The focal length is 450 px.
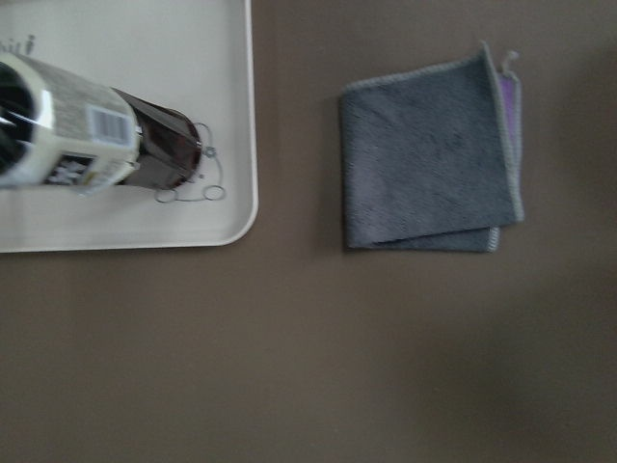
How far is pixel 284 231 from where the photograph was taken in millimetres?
364

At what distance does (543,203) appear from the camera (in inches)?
13.12

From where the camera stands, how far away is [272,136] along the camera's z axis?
358 millimetres

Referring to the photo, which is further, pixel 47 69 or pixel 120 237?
pixel 120 237

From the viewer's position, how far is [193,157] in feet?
1.115

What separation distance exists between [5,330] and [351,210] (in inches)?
13.31

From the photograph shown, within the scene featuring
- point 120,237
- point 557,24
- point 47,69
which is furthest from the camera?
point 120,237

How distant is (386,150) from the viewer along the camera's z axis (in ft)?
1.102

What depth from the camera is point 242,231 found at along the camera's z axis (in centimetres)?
36.4

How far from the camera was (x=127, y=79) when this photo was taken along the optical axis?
0.370 metres

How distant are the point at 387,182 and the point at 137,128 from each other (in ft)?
0.585

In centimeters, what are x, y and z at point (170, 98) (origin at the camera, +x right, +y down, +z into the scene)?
(-11.5, -10.8, 36.6)

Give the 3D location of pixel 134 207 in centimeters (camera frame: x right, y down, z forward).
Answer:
(-14.9, -1.9, 37.9)

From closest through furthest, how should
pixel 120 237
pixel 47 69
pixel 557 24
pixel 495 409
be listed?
pixel 47 69 → pixel 557 24 → pixel 495 409 → pixel 120 237

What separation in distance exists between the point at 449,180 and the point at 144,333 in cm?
28.6

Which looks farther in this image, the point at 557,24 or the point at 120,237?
the point at 120,237

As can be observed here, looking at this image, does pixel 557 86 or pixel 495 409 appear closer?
pixel 557 86

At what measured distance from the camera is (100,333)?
396mm

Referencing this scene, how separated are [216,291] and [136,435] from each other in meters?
0.155

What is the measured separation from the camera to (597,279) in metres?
0.334

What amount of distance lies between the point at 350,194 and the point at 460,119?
0.320ft

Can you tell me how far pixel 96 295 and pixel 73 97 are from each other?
0.237 m

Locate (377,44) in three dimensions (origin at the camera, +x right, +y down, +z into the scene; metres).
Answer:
(0.052, -0.142, 0.341)
